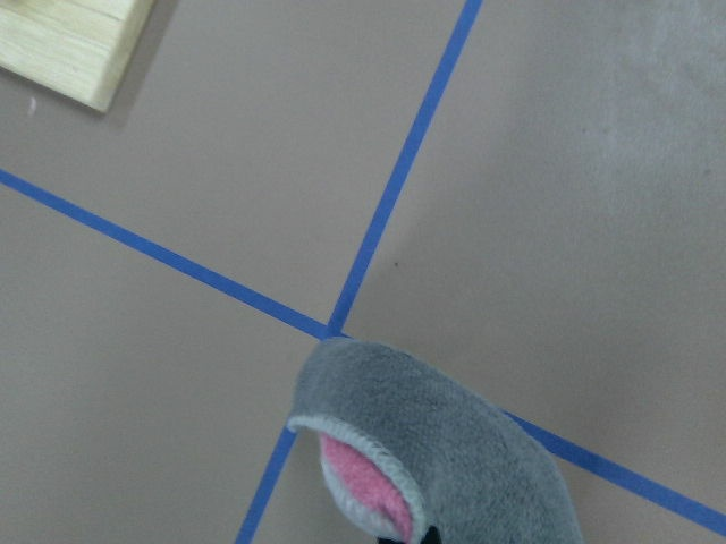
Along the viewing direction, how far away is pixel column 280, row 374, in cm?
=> Pixel column 280, row 374 sits about 33.4 cm away.
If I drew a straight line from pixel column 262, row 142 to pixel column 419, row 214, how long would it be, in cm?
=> I get 11.9 cm.
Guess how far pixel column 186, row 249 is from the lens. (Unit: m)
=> Depth: 0.361 m.
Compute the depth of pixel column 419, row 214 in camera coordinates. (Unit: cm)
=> I'd say 31.7 cm.
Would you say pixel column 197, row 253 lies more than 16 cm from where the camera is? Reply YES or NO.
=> YES
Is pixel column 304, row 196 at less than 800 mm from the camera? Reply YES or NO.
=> YES
